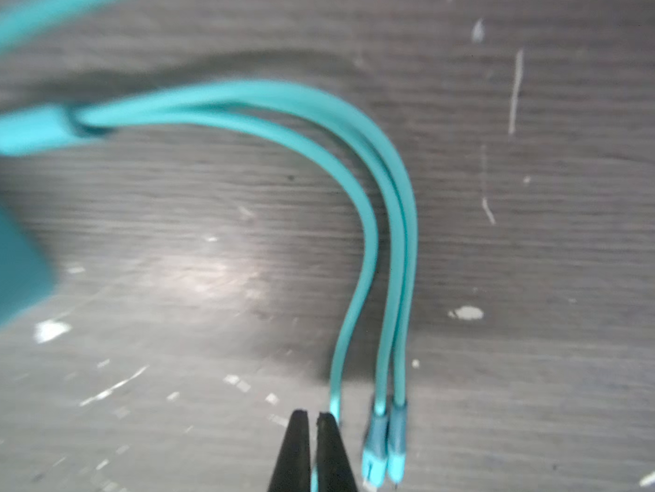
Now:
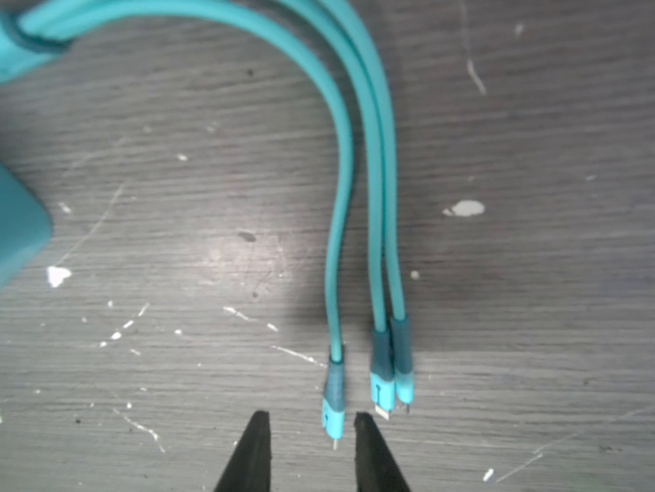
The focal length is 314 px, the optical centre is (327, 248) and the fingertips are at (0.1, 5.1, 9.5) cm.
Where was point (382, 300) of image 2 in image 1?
[385, 386]
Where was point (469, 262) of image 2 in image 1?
[464, 358]
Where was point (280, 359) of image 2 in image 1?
[273, 430]
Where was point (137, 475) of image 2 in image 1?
out of view
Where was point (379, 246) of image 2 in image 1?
[390, 340]
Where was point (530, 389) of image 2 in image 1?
[506, 471]
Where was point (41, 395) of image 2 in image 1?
[0, 448]
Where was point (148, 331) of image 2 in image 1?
[139, 393]
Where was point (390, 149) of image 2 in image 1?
[412, 261]
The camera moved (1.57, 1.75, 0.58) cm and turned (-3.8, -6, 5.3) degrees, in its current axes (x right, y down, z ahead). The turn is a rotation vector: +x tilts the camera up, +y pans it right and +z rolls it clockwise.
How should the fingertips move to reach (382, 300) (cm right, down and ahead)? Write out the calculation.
Match in image 1: (385, 386)
Lens distortion: small, but non-square pixels can throw off triangulation
Estimated depth ~ 9.6 cm
Right of the camera = (x - centre x) * depth / focal length = (382 - 327) * 9.6 / 314 = 1.7 cm
Down from the camera = (y - centre y) * depth / focal length = (300 - 248) * 9.6 / 314 = 1.6 cm
Offset = (right, down, depth) - fingertips = (1.7, 1.6, 9.6) - (0.1, 5.1, 9.5) = (1.6, -3.5, 0.1) cm
Would closing now pinch that exact spot? no
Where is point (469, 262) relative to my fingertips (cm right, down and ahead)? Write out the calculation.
Match in image 1: (464, 358)
Lens distortion: small, but non-square pixels can throw off triangulation
Estimated depth ~ 9.1 cm
Right of the camera = (x - centre x) * depth / focal length = (469 - 327) * 9.1 / 314 = 4.1 cm
Down from the camera = (y - centre y) * depth / focal length = (262 - 248) * 9.1 / 314 = 0.4 cm
Offset = (right, down, depth) - fingertips = (4.1, 0.4, 9.1) - (0.1, 5.1, 9.5) = (4.0, -4.7, -0.4) cm
Would closing now pinch that exact spot? no
